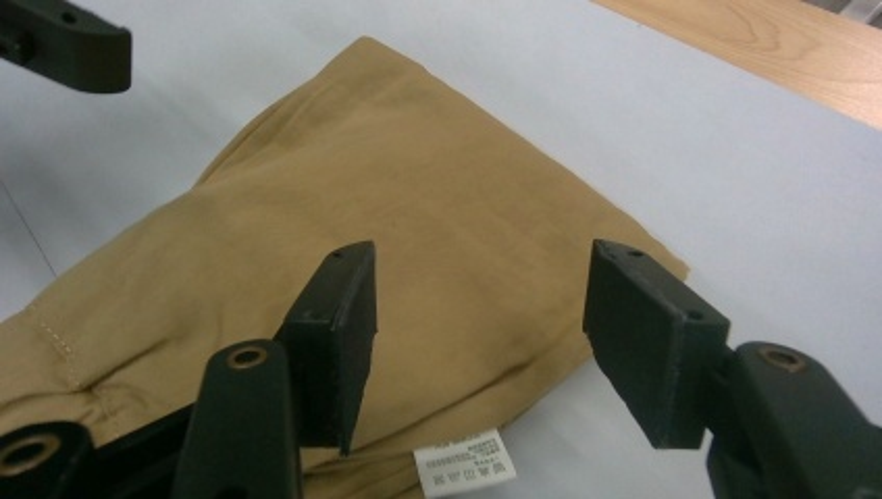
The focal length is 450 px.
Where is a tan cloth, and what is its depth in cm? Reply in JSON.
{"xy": [375, 161], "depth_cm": 17.5}
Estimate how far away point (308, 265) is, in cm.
15.2
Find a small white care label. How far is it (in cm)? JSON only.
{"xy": [467, 464], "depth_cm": 13.3}
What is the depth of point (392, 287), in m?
0.148
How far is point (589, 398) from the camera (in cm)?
15.6
